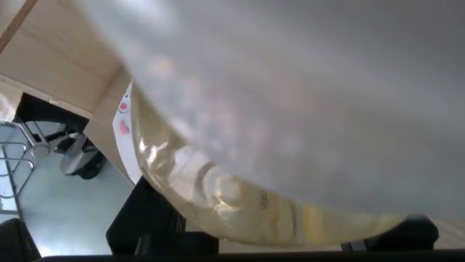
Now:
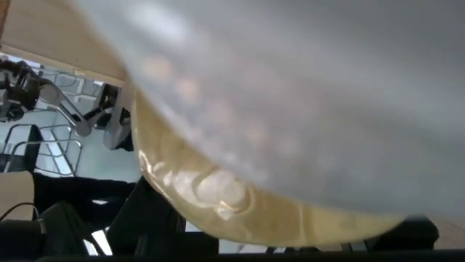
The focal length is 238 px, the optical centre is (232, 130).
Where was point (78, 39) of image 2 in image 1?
[60, 75]
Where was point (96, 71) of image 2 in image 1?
[69, 102]
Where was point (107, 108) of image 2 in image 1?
[73, 133]
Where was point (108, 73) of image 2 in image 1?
[80, 105]
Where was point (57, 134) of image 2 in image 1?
[8, 151]
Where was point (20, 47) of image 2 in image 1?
[6, 74]
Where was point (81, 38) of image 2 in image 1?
[62, 74]
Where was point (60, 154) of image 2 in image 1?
[6, 174]
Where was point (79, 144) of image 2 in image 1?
[31, 165]
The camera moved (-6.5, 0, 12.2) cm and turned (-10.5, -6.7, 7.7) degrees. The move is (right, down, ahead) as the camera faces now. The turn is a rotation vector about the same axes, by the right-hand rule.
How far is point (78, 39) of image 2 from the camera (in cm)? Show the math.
In image 1: (60, 75)
Lens distortion: small
With the camera's turn undone = (60, 75) rotated by (10.5, 6.7, -7.7) degrees = (84, 55)
Disparity in y = 55 − 39 = 16 px
Pixels from centre = 55 − 130 = -75 px
Depth = (focal length × move down − pixels from centre × move ahead) ÷ disparity = (238 × 0 − (-75) × 12.2) ÷ 16 = (0 − (-915)) ÷ 16 = 915 ÷ 16 = 57.2 cm
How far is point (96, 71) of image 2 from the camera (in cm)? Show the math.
In image 1: (69, 102)
Lens distortion: small
With the camera's turn undone = (69, 102) rotated by (10.5, 6.7, -7.7) degrees = (98, 80)
Disparity in y = 80 − 71 = 9 px, too small to triangulate
Estimated depth ≈ 61.7 cm
